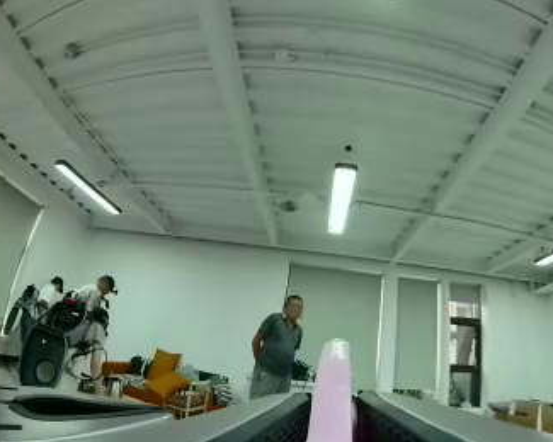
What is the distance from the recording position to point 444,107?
1.603m

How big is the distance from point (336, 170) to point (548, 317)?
4822mm

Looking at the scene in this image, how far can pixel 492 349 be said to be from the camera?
112.28 inches

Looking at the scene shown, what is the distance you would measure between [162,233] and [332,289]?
116.96 inches

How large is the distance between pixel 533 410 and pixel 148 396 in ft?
16.000

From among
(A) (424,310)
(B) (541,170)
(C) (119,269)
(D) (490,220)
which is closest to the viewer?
(B) (541,170)

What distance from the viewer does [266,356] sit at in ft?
7.692

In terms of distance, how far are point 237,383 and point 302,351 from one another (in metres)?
1.067

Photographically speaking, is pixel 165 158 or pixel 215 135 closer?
pixel 215 135

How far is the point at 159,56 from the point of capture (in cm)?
180.5

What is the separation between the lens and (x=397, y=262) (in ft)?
12.546

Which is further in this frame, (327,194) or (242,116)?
(327,194)

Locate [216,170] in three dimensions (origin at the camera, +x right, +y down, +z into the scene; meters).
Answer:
(-0.668, -0.564, 2.968)

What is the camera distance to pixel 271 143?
2415 mm

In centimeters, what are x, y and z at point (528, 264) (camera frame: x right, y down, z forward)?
(404.5, 54.4, 289.9)

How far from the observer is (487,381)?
263.5 centimetres

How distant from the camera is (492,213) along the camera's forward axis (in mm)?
2359

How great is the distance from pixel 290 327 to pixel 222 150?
6.286 ft

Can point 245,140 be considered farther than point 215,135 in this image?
No

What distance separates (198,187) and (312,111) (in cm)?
183.1

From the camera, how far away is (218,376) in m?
3.265

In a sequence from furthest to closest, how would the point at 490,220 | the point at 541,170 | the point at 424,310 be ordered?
the point at 424,310 > the point at 490,220 > the point at 541,170

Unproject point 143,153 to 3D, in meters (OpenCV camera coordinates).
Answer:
(-1.509, -0.781, 2.917)
